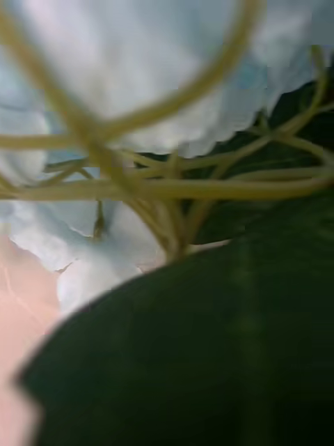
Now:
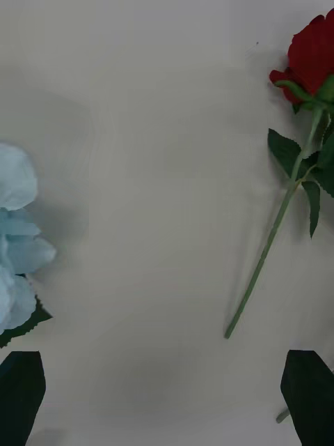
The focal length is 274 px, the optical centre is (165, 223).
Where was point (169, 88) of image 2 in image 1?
out of view
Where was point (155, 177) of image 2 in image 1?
out of view
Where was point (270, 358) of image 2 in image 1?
out of view
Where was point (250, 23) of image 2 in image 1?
out of view
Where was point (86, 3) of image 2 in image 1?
out of view
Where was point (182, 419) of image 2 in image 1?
out of view
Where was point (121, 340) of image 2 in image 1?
out of view
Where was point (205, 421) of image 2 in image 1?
out of view
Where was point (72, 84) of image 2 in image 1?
out of view
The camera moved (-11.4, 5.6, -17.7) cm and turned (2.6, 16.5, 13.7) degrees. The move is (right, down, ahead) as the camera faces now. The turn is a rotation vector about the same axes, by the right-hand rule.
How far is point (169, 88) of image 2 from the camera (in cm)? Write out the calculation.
Match in image 1: out of view, so can't triangulate
Depth by eye ≈ 24.3 cm
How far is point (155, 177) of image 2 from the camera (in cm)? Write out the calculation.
Match in image 1: out of view, so can't triangulate
Depth by eye ≈ 25.2 cm
